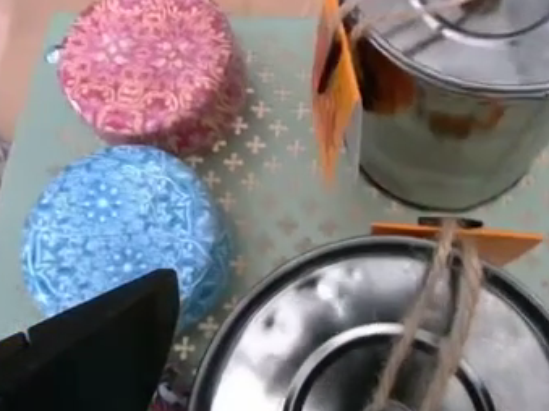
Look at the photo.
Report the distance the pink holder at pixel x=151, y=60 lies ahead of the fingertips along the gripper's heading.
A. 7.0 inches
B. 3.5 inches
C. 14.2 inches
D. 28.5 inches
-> B. 3.5 inches
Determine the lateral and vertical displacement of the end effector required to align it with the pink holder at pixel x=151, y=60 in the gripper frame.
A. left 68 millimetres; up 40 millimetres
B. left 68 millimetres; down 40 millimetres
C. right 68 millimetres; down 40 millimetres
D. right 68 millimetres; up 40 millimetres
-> A. left 68 millimetres; up 40 millimetres
